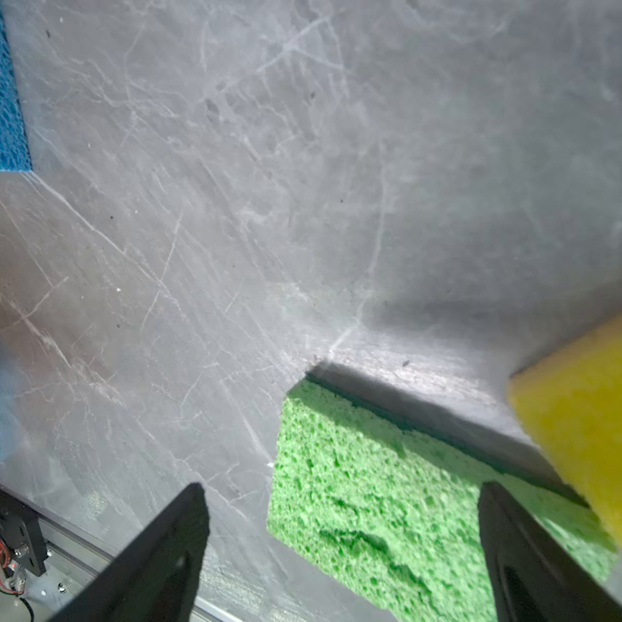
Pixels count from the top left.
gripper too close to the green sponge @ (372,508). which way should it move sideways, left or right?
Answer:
Left.
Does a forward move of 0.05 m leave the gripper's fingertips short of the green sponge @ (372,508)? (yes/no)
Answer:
No.
